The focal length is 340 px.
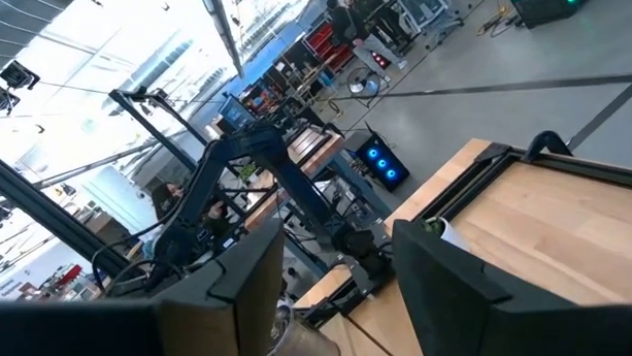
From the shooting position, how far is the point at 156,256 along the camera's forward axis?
1.713 feet

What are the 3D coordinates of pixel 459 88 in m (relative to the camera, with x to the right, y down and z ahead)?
(1.476, -0.925, 3.456)

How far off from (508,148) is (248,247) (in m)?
0.768

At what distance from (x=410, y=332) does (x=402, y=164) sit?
2.387 m

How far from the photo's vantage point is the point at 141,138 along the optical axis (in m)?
4.421

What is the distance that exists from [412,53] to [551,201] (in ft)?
17.836

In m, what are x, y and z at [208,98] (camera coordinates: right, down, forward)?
(-1.526, -1.130, 4.722)

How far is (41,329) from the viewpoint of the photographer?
3.4 centimetres

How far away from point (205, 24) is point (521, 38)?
12.647ft

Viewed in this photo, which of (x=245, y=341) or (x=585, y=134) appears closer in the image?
(x=245, y=341)

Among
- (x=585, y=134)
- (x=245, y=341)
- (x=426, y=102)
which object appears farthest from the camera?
(x=426, y=102)

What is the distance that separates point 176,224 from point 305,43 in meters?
4.920

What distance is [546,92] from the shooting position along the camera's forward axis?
2.337m

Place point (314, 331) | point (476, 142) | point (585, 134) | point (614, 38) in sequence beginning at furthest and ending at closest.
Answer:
point (614, 38) > point (585, 134) > point (476, 142) > point (314, 331)

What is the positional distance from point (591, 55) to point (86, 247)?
301.4 centimetres

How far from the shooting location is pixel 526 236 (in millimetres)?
550

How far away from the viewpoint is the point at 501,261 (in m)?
0.549

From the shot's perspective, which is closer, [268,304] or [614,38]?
[268,304]

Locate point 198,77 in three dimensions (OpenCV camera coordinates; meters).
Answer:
(-1.649, -1.403, 4.645)

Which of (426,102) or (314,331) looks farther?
(426,102)

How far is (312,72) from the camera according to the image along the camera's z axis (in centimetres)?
508.6

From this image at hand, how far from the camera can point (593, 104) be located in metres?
1.926

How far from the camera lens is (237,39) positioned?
4.742 metres
